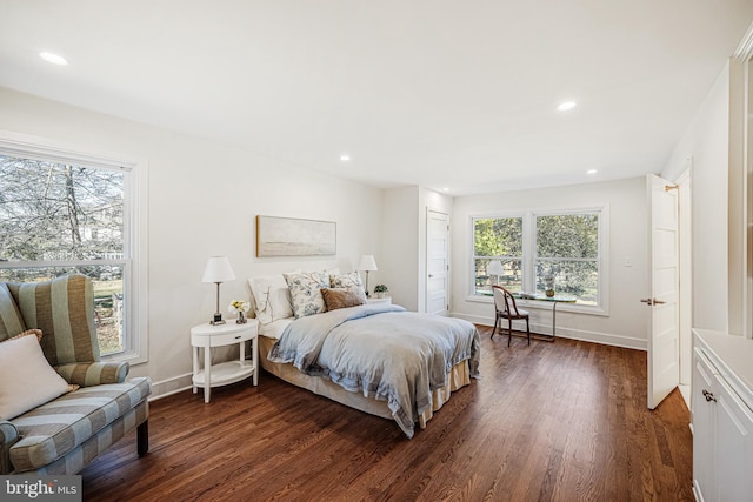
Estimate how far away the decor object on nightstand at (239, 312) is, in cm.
311.5
